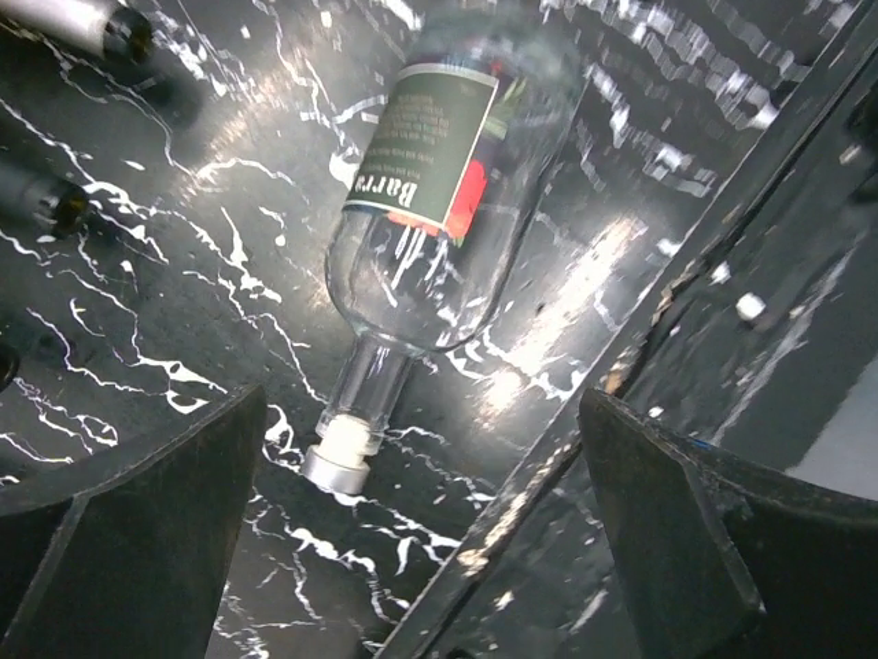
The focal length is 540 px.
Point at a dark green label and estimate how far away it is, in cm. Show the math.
Location: (419, 154)
Edges: (395, 211), (453, 66)
Size in pixels = sqrt((453 - 395)^2 + (211 - 66)^2) = 156 px
Physical size: about 7.0 cm
Depth = focal length * physical size / size in pixels = 540 * 7.0 / 156 = 24.2 cm
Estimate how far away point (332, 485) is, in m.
0.26
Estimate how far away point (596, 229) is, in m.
0.33
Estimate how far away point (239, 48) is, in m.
0.32
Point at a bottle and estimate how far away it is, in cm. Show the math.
Location: (483, 102)
Edges: (343, 216), (503, 282)
Size in pixels = sqrt((503 - 343)^2 + (282 - 216)^2) = 173 px
Physical size: about 8.2 cm
Depth = focal length * physical size / size in pixels = 540 * 8.2 / 173 = 25.6 cm
